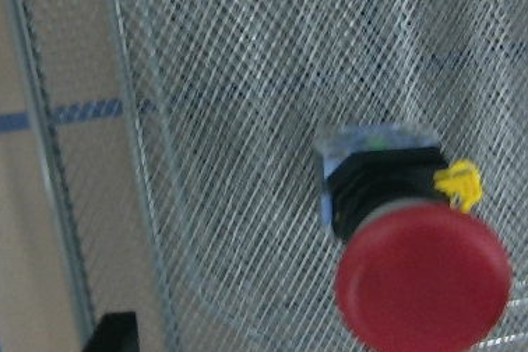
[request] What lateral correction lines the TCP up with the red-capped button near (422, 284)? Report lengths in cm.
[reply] 1.9 centimeters right
